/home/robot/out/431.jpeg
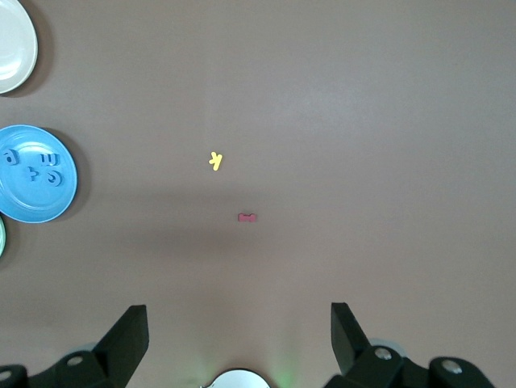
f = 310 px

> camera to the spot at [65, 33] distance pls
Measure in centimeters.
around 59.5 cm
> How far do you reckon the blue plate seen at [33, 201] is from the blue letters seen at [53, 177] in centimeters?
around 7.1 cm
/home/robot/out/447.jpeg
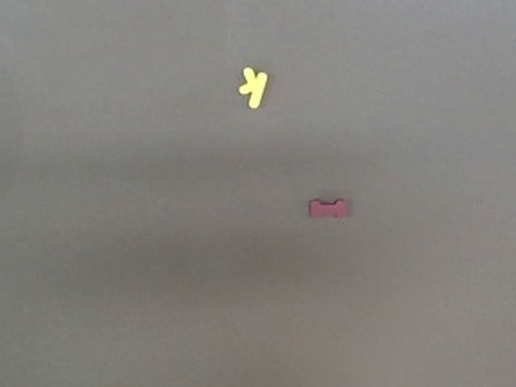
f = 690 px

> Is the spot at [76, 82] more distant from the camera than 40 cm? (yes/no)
yes
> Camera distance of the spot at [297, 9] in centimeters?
around 60.6 cm
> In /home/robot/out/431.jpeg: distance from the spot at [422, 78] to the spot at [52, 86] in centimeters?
around 72.2 cm
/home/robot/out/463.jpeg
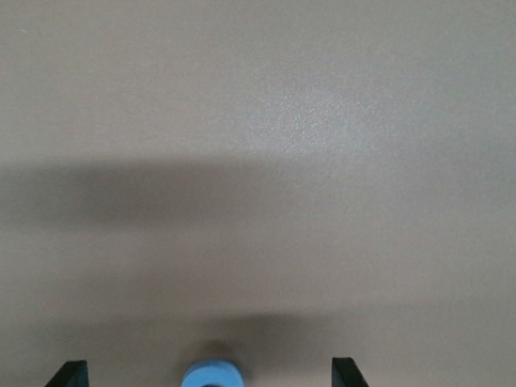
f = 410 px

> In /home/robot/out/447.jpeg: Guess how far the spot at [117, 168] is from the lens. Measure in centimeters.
around 67.1 cm
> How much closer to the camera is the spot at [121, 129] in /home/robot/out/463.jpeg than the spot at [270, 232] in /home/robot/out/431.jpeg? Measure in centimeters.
46.7 cm
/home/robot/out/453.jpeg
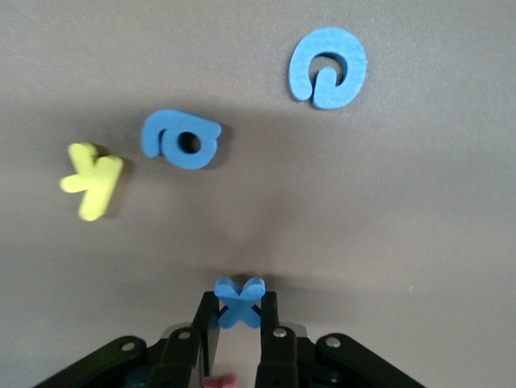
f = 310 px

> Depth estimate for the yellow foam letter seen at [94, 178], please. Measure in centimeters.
around 14.4 cm
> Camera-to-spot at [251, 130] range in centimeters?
around 14.2 cm
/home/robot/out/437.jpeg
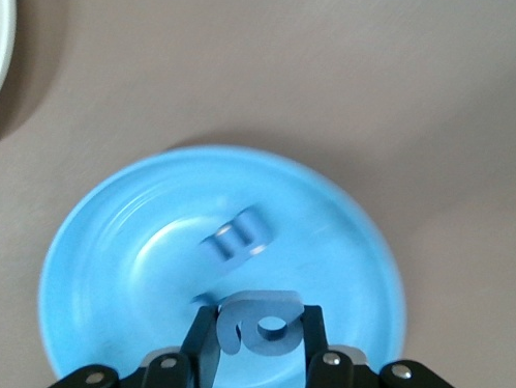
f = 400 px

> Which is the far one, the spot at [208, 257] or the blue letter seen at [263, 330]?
the spot at [208, 257]
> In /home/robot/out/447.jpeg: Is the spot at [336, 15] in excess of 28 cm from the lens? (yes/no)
yes
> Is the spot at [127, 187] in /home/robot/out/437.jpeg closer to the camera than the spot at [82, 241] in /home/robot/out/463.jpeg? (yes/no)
no
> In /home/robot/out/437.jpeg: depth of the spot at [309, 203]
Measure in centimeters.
around 21.5 cm
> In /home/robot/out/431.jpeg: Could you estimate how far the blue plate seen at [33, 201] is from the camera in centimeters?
around 64.8 cm
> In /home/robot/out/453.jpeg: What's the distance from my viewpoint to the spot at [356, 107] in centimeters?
around 13.8 cm
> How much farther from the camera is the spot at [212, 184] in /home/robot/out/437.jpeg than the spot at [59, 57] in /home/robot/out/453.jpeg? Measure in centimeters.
8.4 cm
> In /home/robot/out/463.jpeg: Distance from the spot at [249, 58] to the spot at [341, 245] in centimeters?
around 9.5 cm
